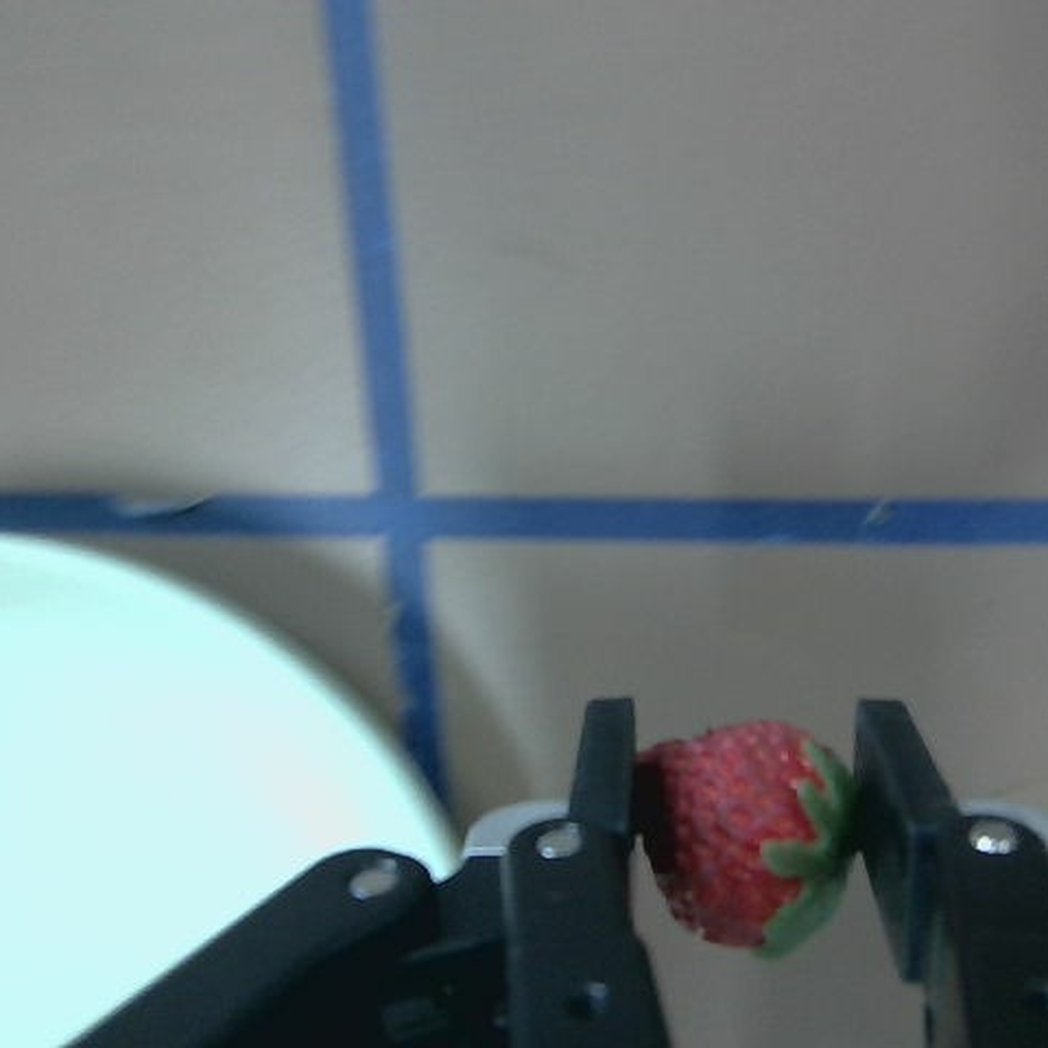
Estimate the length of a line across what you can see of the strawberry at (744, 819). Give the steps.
Real size ~ 3.0 cm
Opposite edges: (744, 723), (744, 946)
Apparent size = 946 - 723 = 223 px
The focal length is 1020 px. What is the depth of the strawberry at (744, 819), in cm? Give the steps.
Depth = focal length * real size / apparent size = 1020 * 3.0 / 223 = 13.7 cm
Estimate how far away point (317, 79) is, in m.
0.195
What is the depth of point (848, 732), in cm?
22.0
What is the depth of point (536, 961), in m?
0.085
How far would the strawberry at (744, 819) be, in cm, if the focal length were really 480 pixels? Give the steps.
Depth = focal length * real size / apparent size = 480 * 3.0 / 223 = 6.5 cm
